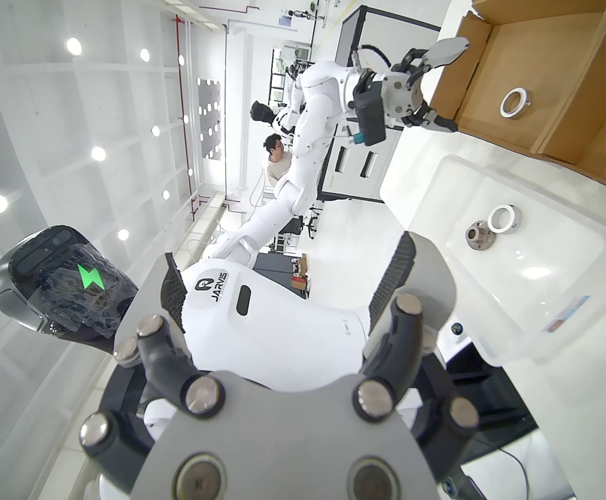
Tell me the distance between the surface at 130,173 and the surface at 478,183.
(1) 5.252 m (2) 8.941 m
(1)
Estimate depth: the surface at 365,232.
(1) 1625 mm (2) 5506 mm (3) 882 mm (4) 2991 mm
(4)
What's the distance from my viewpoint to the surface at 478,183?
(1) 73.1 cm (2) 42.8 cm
(2)
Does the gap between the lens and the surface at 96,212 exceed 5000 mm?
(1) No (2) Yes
(1)
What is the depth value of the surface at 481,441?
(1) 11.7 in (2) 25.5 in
(2)
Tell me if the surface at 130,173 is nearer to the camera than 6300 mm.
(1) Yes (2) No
(1)
